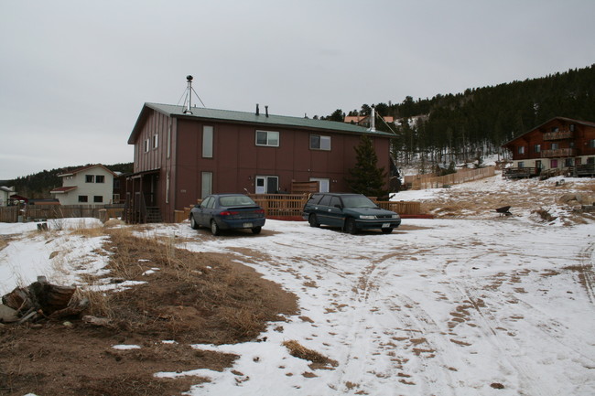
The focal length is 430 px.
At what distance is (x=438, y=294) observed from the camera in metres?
7.03

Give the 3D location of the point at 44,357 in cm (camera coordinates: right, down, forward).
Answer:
(-229, 144, 384)

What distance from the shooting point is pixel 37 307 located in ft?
15.8

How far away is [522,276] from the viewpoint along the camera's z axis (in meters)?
8.27

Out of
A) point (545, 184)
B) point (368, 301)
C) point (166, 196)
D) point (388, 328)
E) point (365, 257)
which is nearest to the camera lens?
point (388, 328)

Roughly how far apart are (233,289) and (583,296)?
5602 millimetres

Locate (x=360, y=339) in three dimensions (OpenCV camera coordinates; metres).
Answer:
(0.74, 1.68, 5.03)

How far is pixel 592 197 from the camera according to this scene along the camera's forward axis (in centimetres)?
2927

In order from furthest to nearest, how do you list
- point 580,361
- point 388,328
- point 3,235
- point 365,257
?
point 3,235 > point 365,257 > point 388,328 > point 580,361

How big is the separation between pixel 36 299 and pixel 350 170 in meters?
27.1

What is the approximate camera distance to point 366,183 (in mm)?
29562

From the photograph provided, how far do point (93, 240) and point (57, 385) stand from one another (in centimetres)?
687

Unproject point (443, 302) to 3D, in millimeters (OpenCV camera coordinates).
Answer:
(2275, 1626, 6625)

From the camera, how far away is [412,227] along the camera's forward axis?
1825 cm

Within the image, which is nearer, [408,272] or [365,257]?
[408,272]

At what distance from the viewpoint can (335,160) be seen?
30719 millimetres

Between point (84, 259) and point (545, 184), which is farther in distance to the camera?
point (545, 184)

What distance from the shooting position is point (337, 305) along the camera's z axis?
21.0 ft

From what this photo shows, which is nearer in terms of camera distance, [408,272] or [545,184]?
[408,272]

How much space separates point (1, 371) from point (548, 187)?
5000 cm

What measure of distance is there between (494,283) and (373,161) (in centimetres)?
2244

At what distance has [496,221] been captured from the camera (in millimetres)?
21188

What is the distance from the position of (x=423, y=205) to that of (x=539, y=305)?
90.9 ft
